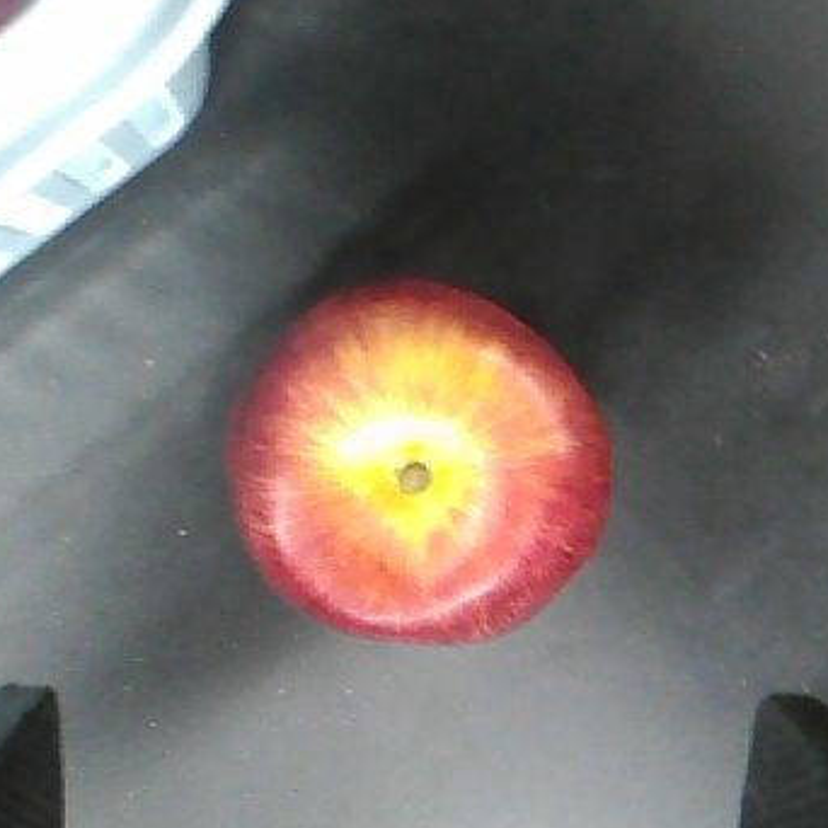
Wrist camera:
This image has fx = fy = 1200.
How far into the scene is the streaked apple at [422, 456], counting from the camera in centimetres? 23.3 centimetres
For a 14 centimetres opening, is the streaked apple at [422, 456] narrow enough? yes
